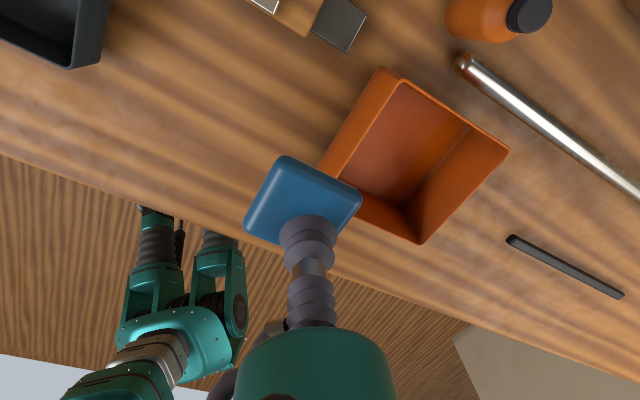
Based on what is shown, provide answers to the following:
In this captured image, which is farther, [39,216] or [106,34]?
[39,216]

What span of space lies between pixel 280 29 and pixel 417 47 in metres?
0.166

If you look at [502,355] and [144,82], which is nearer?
[144,82]

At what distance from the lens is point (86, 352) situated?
6.448ft

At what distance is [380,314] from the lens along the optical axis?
1942 mm

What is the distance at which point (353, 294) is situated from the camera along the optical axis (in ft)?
5.958

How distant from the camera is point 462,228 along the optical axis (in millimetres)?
513

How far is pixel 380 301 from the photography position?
186.9 centimetres

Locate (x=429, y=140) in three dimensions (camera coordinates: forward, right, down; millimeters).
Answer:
(403, 152, -83)

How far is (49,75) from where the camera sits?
1.131 ft

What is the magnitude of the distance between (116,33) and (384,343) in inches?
90.47

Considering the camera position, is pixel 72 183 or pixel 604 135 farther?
pixel 72 183

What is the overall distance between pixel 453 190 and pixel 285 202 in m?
0.324

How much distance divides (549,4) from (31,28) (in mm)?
494

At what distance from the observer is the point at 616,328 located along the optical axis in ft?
2.359

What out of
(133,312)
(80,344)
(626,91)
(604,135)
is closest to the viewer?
(626,91)

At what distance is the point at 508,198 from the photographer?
484 mm

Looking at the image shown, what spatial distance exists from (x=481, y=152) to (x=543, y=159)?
6.66 inches

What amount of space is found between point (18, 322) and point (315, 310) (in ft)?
8.475

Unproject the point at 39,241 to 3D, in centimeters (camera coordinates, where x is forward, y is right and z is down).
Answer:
(145.3, -140.5, 20.8)

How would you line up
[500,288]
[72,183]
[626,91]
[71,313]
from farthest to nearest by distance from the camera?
[71,313] → [72,183] → [500,288] → [626,91]

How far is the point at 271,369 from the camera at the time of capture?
0.061 meters

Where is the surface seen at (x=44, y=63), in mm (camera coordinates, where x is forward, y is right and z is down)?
(338, -321, -159)
